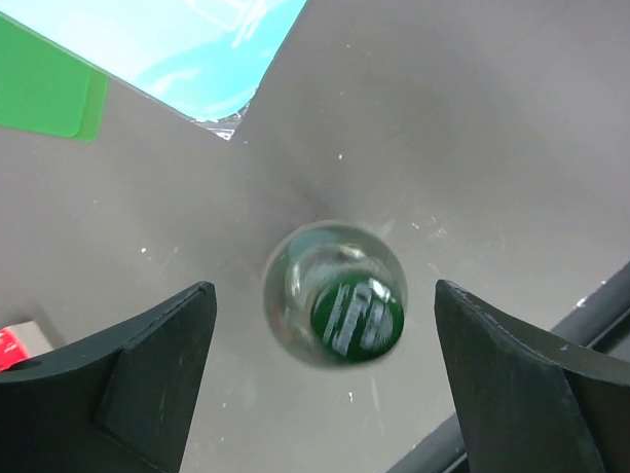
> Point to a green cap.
x=341, y=305
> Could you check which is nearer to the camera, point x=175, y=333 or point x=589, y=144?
point x=175, y=333
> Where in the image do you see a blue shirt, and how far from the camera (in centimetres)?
not found
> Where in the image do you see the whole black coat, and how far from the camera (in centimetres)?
whole black coat not visible
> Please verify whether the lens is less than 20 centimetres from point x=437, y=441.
no
